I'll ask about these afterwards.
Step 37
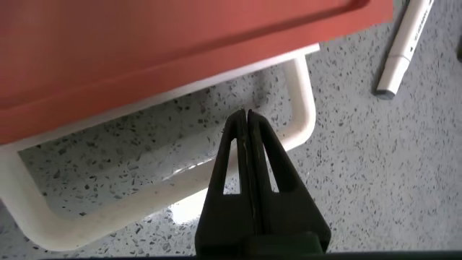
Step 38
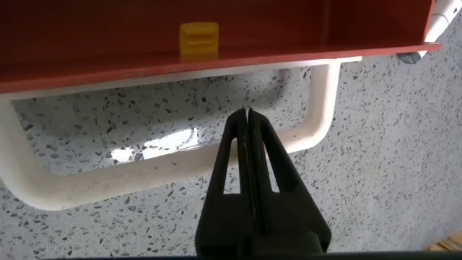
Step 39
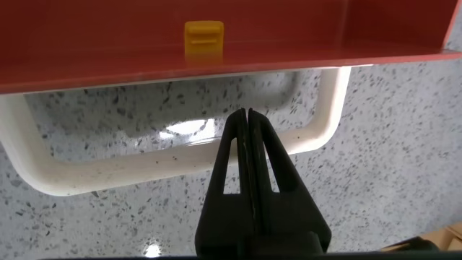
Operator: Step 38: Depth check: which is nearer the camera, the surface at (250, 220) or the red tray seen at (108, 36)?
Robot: surface at (250, 220)
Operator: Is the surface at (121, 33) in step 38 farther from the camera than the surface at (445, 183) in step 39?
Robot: No.
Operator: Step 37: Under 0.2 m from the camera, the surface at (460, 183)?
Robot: No.
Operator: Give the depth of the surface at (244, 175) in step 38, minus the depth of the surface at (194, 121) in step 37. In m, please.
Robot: -0.065
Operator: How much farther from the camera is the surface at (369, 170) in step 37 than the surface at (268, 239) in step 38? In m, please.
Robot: 0.164
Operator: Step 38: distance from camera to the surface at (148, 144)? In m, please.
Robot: 0.138
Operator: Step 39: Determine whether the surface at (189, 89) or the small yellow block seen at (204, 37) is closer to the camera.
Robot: small yellow block seen at (204, 37)
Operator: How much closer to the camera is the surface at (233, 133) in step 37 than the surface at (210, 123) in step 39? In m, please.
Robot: 0.033
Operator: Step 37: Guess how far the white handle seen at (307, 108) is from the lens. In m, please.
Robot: 0.130
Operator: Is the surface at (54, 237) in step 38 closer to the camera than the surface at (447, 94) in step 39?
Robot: Yes.
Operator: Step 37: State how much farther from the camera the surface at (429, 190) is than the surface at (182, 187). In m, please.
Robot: 0.153
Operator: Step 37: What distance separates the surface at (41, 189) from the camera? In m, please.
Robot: 0.127
